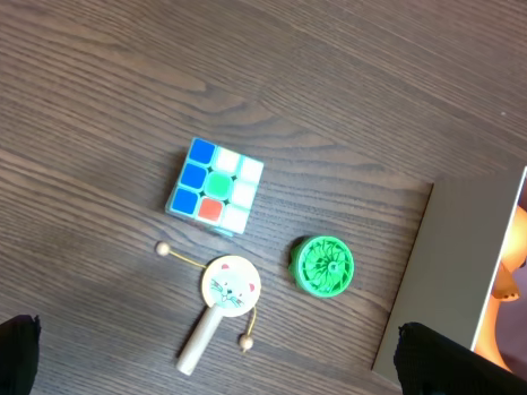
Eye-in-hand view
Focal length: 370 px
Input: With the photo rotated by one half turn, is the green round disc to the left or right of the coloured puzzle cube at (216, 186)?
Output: left
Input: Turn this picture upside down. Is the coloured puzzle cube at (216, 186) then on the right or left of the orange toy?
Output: right
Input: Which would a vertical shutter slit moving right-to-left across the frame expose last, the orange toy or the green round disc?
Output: the green round disc
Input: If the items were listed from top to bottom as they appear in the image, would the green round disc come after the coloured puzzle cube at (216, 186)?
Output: yes
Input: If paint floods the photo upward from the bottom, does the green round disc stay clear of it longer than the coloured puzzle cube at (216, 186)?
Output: no
